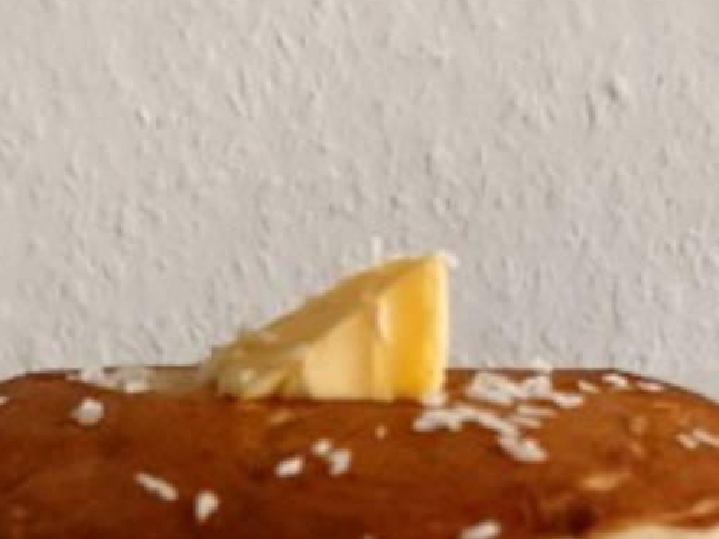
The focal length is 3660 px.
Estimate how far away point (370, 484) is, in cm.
38.0
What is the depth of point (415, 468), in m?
0.385
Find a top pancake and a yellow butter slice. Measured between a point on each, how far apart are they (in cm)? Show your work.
Top pancake: pixel (354, 513), depth ~ 37.2 cm
Yellow butter slice: pixel (348, 341), depth ~ 41.1 cm
Offset in the image plane ~ 2.0 cm
Depth offset = 41.1 - 37.2 = 3.9 cm
Straight-line distance = sqrt(offset in the image plane**2 + depth offset**2) = sqrt(2.0**2 + 3.9**2) = 4.4 cm
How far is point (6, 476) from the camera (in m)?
0.393
